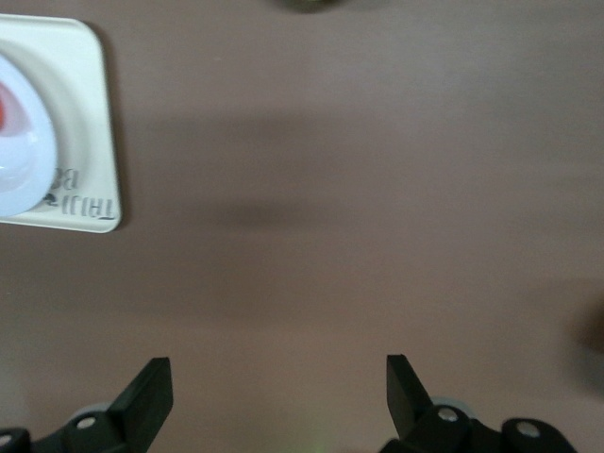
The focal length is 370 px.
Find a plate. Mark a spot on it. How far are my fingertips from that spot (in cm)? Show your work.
Where the fingertips would meet: pixel (280, 361), depth ≈ 16.4 cm
Plate: pixel (28, 139), depth ≈ 47.8 cm
Ahead = object depth - fingertip depth = 47.8 - 16.4 = 31.4 cm
Right of the fingertips ≈ -35.3 cm
Down from the fingertips ≈ -17.7 cm
Straight-line distance = sqrt(ahead^2 + right^2 + down^2) = sqrt(31.4^2 + (-35.3)^2 + (-17.7)^2) = 50.5 cm
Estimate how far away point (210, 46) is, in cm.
41.9
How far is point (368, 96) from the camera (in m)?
0.419
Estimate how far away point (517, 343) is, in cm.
50.9
